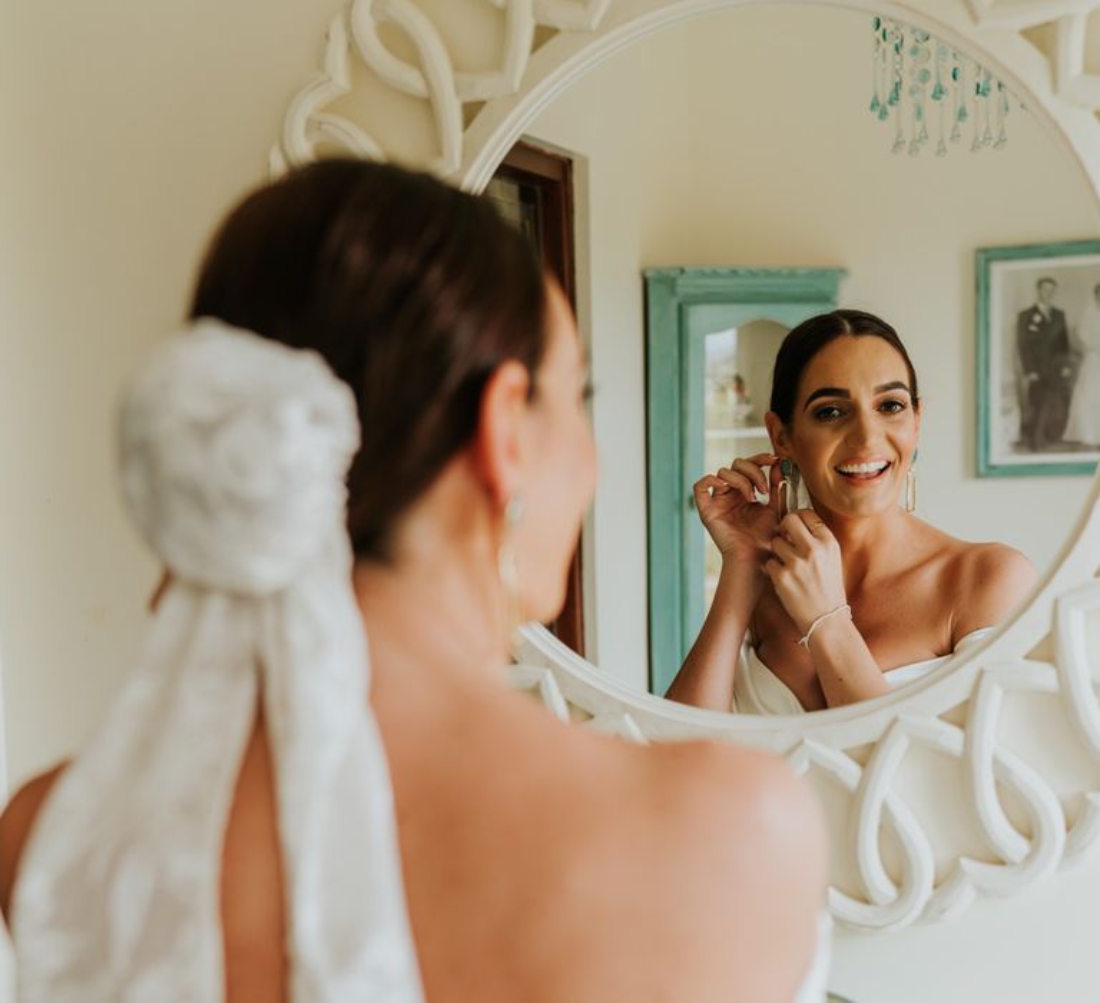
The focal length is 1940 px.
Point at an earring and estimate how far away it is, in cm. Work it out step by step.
Location: (510, 566)
Endpoints: (510, 645), (513, 495)
Size in the image = sqrt((513 - 510)^2 + (645 - 495)^2) = 150 px
Actual size: about 6.5 cm
Depth = focal length * actual size / size in the image = 1940 * 6.5 / 150 = 84.1 cm
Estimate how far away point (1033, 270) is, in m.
1.112
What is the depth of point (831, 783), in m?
1.187
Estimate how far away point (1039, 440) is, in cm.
111.0
